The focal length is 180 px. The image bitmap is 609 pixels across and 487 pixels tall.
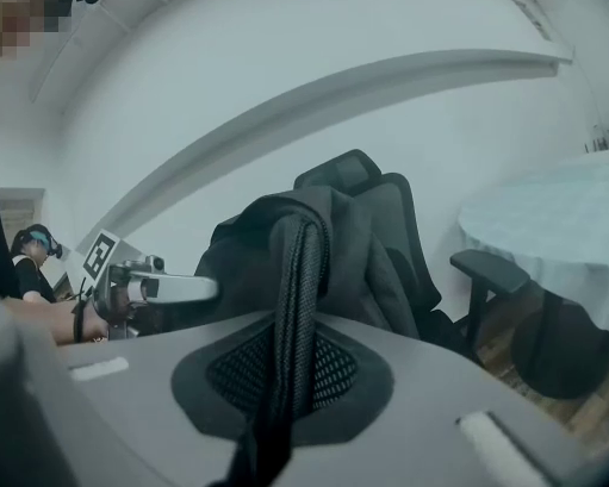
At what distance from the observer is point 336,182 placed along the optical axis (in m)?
0.72

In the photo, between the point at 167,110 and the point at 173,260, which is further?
the point at 173,260

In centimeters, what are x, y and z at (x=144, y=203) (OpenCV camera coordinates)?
(-102.3, -24.2, 89.0)

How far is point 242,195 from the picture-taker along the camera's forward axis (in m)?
0.85

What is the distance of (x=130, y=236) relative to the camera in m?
0.94

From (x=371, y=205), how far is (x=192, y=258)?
37.67 inches

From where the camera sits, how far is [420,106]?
71.5cm

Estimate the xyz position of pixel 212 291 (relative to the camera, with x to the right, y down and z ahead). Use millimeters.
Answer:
(-91, 49, 165)

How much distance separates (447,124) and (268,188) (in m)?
1.02

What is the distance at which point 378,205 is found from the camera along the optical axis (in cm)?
69.0

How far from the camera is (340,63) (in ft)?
1.91

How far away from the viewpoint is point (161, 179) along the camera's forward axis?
0.80 meters

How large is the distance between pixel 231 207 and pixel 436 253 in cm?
102.8

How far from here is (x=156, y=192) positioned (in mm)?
864

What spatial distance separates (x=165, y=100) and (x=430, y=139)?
4.741 ft

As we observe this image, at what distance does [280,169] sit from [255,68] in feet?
1.72

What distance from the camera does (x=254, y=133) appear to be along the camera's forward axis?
801mm

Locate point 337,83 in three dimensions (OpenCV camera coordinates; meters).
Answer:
(0.171, -0.748, 0.661)

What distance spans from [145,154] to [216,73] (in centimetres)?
57.3

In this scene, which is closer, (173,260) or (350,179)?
(350,179)
